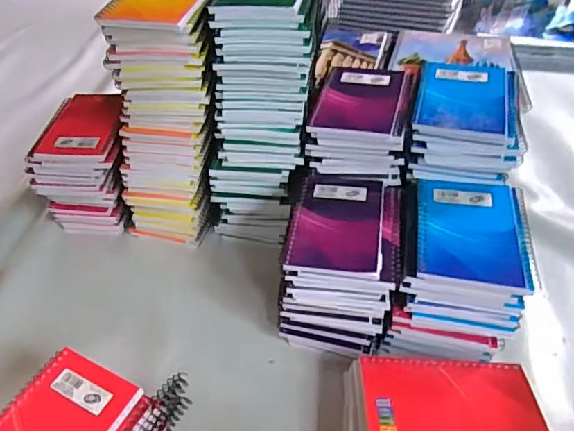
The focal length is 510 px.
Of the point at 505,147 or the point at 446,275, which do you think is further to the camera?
the point at 505,147

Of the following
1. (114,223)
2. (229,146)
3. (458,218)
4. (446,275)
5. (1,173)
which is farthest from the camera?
(1,173)

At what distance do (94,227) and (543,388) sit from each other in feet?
1.691

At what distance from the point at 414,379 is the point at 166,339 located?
23.9cm

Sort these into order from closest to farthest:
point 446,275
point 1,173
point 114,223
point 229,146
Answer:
point 446,275, point 229,146, point 114,223, point 1,173

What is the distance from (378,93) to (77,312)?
0.402 m

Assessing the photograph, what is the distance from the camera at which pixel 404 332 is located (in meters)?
0.494

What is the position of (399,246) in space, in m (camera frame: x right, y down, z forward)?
(0.098, 0.028, 0.478)

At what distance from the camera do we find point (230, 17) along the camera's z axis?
1.514 ft

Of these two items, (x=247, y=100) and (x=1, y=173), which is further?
(x=1, y=173)

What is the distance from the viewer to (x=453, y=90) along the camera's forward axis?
557mm

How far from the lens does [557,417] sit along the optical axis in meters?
0.481

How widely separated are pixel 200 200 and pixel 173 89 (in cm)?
14.6

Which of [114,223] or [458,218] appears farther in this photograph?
[114,223]

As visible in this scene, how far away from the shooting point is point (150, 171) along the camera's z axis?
567 mm

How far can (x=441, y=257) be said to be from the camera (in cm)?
45.9

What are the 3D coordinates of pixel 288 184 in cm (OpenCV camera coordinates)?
(0.0, -3.4, 58.0)

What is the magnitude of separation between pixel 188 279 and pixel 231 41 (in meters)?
0.271

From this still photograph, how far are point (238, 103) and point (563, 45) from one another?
0.687 m

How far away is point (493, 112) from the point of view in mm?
524

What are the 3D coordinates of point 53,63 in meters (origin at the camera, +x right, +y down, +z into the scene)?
(-0.534, -0.348, 1.104)

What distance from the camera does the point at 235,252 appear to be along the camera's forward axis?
2.043 ft

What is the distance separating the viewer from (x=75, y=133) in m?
0.563
